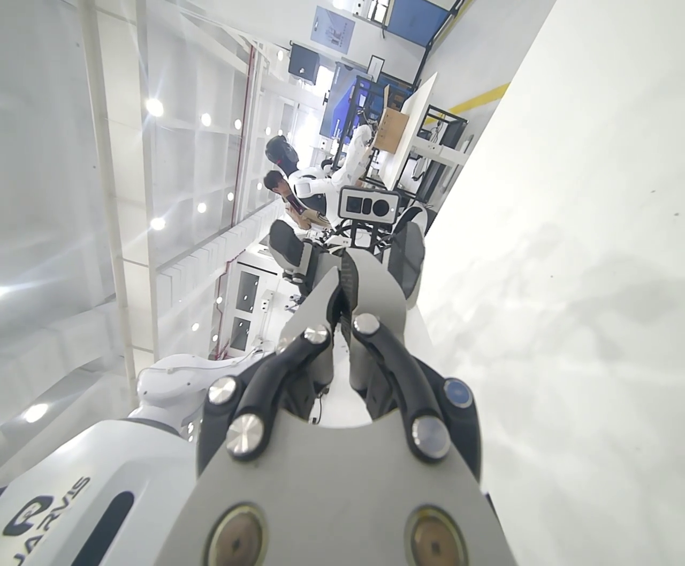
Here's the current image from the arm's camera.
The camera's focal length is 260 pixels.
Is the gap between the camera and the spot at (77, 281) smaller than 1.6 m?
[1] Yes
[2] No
2
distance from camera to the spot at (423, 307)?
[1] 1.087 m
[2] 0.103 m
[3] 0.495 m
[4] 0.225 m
3
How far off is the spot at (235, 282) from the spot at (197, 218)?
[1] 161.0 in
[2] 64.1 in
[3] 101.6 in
2
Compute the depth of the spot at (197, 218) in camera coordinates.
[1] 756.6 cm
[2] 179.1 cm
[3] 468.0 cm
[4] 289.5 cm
3
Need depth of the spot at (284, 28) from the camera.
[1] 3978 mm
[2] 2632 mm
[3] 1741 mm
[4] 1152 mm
1
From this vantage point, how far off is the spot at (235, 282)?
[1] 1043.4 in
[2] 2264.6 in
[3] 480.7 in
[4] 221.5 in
4
